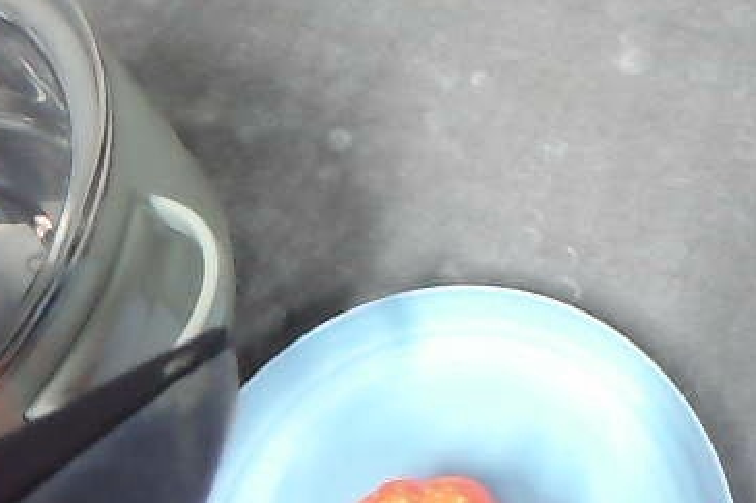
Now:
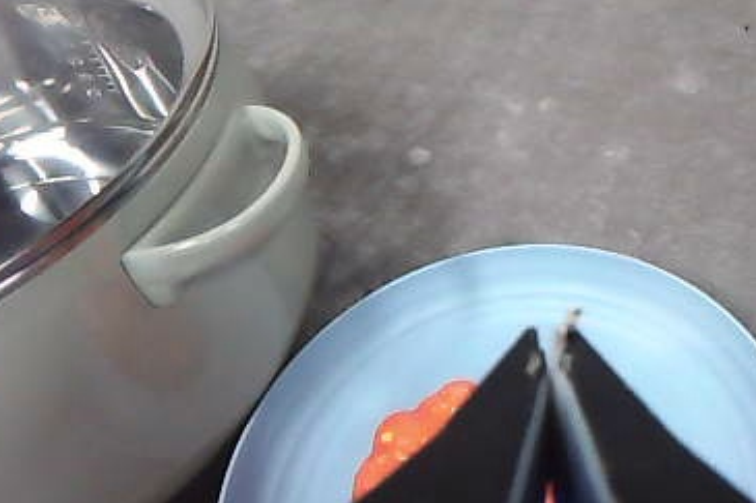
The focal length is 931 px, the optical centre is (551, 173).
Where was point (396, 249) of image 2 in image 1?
[318, 262]
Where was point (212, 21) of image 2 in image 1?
[102, 90]
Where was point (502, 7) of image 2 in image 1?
out of view
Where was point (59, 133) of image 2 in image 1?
out of view
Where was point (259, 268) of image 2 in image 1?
hidden
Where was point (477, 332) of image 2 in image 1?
[409, 370]
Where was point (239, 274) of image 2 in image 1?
hidden
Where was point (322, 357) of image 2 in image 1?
[247, 411]
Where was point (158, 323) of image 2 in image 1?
hidden
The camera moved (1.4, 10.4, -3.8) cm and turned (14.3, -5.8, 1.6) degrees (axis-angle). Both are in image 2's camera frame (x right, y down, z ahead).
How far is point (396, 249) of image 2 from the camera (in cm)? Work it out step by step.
Match in image 1: (318, 262)
Lens distortion: small
Corrected for the turn = (318, 262) rotated by (-14.3, 5.8, -1.6) degrees = (412, 509)
Disparity in y = 509 − 249 = 260 px
Pixels from centre = 509 − 173 = 336 px
Depth = (focal length × move down − pixels from centre × move ahead) ÷ disparity = (931 × 10.4 − 336 × (-3.8)) ÷ 260 = (9682.4 − (-1276.8)) ÷ 260 = 10959.2 ÷ 260 = 42.2 cm
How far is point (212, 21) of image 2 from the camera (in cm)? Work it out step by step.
Match in image 1: (102, 90)
Lens distortion: small
Corrected for the turn = (102, 90) rotated by (-14.3, 5.8, -1.6) degrees = (211, 334)
Disparity in y = 334 − 21 = 313 px
Pixels from centre = 334 − 173 = 161 px
Depth = (focal length × move down − pixels from centre × move ahead) ÷ disparity = (931 × 10.4 − 161 × (-3.8)) ÷ 313 = (9682.4 − (-611.8)) ÷ 313 = 10294.2 ÷ 313 = 32.9 cm
